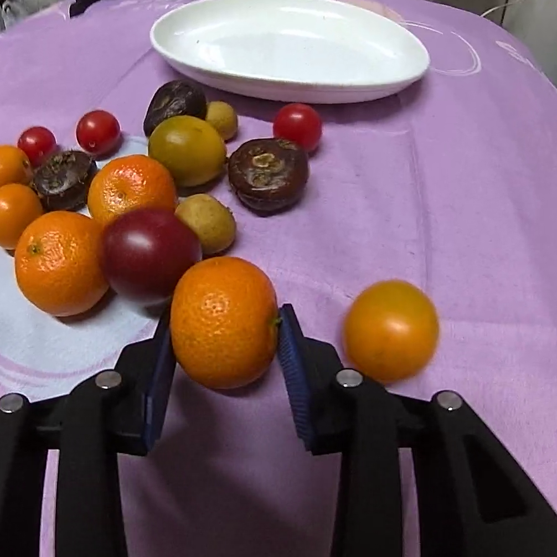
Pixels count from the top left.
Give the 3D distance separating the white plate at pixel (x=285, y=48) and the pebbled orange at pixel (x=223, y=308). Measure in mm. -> 282mm
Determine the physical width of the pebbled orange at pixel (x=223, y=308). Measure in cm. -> 3.3cm
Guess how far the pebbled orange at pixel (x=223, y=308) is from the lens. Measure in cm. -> 9.7cm
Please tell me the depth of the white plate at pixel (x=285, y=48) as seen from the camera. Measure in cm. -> 29.2cm
